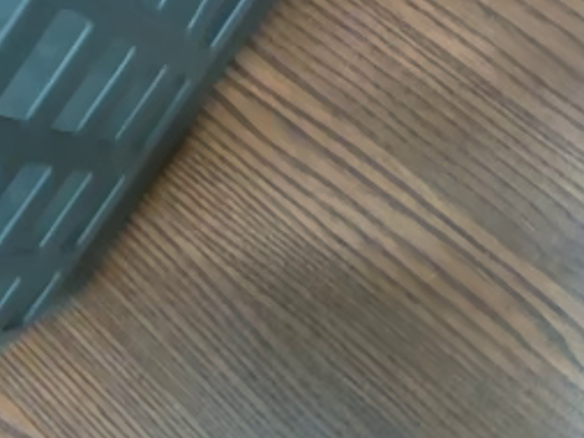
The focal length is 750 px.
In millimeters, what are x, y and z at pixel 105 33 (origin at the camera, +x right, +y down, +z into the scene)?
(-42, -42, 172)

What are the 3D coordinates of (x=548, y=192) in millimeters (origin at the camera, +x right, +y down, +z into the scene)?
(86, -9, 244)

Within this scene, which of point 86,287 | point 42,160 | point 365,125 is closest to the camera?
point 42,160

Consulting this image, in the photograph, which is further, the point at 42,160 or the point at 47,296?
the point at 47,296

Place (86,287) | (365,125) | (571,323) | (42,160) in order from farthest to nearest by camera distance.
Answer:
(86,287) > (365,125) > (571,323) > (42,160)

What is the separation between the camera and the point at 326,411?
0.258 meters

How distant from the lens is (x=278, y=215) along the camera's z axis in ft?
0.880

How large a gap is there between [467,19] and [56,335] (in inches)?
7.46

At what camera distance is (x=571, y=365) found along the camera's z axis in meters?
0.238

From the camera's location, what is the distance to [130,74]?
0.194m

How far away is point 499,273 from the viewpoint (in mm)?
246

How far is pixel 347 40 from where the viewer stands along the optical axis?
266mm

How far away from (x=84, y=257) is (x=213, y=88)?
72 millimetres

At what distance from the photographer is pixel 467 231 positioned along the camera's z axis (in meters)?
0.250

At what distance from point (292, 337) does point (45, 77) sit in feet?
0.416

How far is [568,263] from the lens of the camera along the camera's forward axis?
0.788ft

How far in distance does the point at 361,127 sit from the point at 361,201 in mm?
26

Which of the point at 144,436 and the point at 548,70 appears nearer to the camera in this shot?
the point at 548,70

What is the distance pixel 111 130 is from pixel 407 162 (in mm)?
102

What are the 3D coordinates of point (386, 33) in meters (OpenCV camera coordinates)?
(0.034, -0.066, 0.263)

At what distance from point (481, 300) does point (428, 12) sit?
102 millimetres

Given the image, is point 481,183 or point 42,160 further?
point 481,183

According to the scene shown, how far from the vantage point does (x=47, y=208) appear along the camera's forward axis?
0.204m
